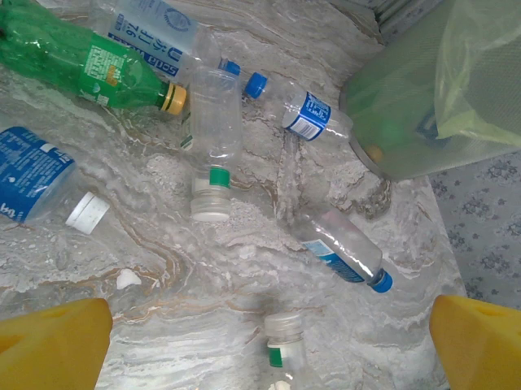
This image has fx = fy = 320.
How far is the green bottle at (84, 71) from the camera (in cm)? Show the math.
Physical size ≈ 5.7 cm
Opposite edges: (74, 93), (101, 36)
Size in the image = √((101 - 74)² + (93 - 36)²) = 63 px
Depth = focal length · physical size / size in the image = 320 · 5.7 / 63 = 29.0 cm
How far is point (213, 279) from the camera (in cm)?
34.4
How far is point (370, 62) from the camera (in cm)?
50.9
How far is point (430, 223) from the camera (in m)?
0.600
